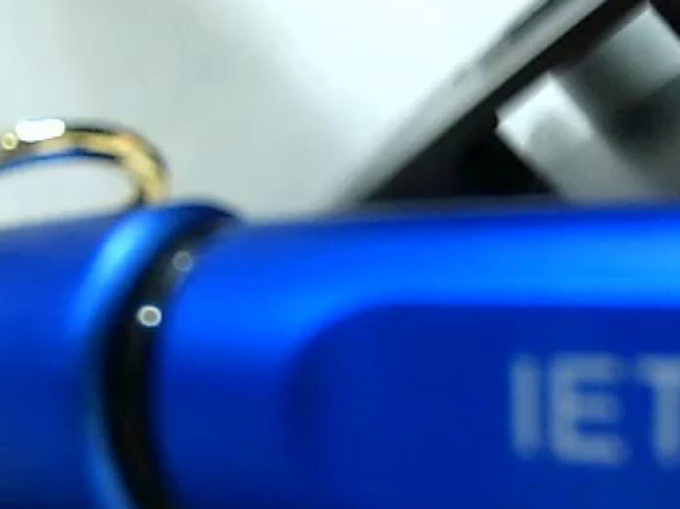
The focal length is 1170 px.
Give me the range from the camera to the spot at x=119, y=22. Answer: About 0.447 meters.
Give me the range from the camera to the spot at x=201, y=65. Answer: About 0.458 meters.
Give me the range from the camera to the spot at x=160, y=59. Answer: About 0.452 meters.
